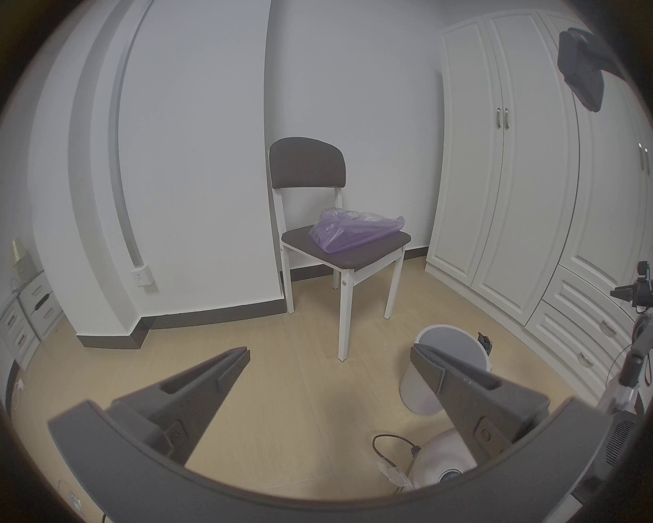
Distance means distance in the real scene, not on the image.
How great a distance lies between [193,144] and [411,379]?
1.066 meters

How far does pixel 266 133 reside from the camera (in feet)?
2.450

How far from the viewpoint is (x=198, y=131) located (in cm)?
45.2

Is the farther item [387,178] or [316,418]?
[387,178]

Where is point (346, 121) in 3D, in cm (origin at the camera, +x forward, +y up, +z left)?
(83.2, 80.1, -11.6)

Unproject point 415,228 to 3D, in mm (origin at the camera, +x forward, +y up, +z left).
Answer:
(1327, 272, -718)

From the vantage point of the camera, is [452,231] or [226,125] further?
[452,231]

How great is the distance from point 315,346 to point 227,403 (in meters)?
0.408

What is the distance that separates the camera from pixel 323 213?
25.59 inches

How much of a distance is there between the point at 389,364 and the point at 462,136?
4.122 ft

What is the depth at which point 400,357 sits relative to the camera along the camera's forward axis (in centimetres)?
63.5

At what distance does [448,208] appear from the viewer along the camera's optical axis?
3.175ft

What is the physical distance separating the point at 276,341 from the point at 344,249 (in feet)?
1.733

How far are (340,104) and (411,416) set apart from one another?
1.434 m

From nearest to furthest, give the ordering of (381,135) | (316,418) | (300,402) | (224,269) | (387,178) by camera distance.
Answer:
(316,418)
(300,402)
(224,269)
(381,135)
(387,178)

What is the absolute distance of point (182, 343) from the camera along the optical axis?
0.641 meters

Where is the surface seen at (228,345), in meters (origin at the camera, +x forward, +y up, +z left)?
(0.676, -0.367, 0.435)

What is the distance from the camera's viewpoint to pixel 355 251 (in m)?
0.479

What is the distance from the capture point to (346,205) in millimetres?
1060

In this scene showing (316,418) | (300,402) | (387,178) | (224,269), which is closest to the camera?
(316,418)

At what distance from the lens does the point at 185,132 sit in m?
0.434

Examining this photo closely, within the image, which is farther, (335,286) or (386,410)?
(335,286)

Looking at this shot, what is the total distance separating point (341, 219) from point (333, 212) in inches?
5.26
